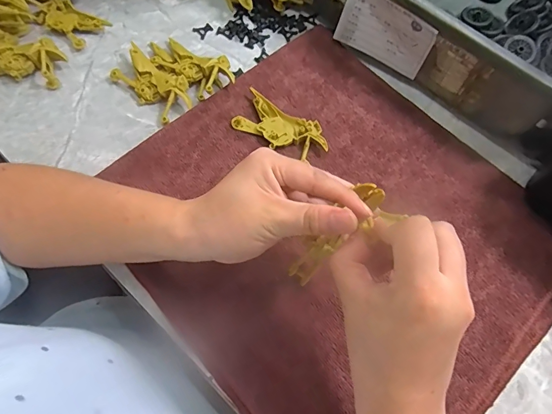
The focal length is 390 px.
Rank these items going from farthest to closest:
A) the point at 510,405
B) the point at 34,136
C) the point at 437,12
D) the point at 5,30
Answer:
the point at 5,30, the point at 34,136, the point at 437,12, the point at 510,405

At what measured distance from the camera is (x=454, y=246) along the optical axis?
21.5 centimetres

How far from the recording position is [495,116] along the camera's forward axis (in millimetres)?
415

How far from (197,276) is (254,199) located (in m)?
0.118

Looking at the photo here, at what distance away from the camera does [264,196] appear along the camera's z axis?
0.257 metres

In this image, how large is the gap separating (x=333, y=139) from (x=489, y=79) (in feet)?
0.541

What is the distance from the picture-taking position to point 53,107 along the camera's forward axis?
1.426ft

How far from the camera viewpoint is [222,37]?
484mm

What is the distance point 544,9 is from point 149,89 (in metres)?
0.493

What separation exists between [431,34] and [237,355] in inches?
14.16

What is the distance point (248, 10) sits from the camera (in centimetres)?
49.1

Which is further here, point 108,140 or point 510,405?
point 108,140

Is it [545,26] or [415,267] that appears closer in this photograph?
[415,267]

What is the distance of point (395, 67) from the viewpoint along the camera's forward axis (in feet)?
1.492

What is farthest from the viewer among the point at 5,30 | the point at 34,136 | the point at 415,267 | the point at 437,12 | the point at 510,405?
the point at 5,30

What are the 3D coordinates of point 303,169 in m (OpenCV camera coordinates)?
(0.018, -0.025, 0.260)

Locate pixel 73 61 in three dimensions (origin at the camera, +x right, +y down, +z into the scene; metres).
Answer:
(-0.235, -0.169, 0.460)

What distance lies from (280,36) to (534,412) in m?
0.463

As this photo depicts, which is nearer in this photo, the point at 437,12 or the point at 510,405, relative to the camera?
the point at 510,405

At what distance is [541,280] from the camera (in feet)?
1.174

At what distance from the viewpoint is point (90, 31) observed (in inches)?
18.59

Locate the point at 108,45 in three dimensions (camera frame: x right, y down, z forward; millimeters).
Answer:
(-200, -193, 472)

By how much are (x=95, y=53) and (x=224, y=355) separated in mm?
376
